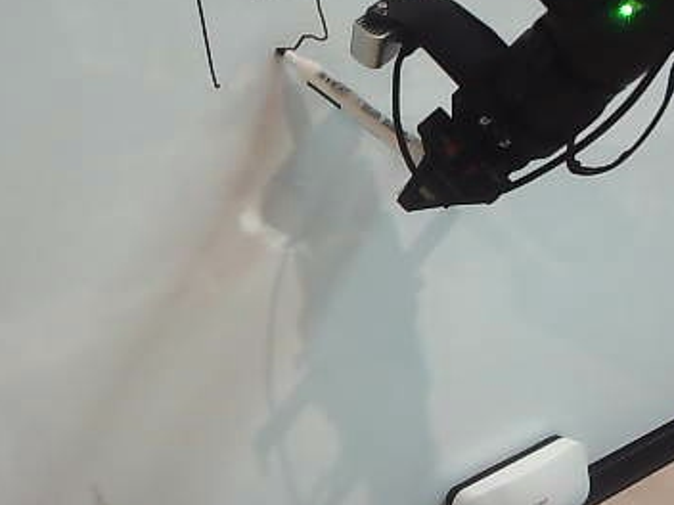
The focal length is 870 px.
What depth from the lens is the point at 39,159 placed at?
1.651ft

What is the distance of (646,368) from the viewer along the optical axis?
814 mm

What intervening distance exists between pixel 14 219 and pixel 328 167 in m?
0.215

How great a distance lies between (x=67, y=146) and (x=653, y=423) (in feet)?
1.958

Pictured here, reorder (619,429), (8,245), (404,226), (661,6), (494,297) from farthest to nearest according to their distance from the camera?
(619,429), (494,297), (404,226), (8,245), (661,6)

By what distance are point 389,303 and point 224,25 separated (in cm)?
24.2

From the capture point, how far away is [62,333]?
0.537 m

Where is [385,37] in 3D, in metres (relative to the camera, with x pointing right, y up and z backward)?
(0.027, 0.119, -0.482)

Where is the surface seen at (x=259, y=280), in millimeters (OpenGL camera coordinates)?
(-53, -19, -597)

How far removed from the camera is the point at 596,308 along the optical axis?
0.766m

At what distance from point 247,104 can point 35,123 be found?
0.451 feet

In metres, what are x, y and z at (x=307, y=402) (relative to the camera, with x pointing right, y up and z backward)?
(-0.022, -0.110, -0.641)

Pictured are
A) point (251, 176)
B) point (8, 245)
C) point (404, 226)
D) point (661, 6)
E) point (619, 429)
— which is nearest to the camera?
point (661, 6)

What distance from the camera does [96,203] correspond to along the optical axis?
1.731 feet

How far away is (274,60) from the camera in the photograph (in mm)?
563

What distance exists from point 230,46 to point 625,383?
480 mm

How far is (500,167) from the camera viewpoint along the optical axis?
486 millimetres

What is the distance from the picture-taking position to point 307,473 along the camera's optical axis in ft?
2.154

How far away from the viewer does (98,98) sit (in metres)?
0.512

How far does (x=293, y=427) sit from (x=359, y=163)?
0.198 metres

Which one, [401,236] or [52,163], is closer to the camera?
[52,163]
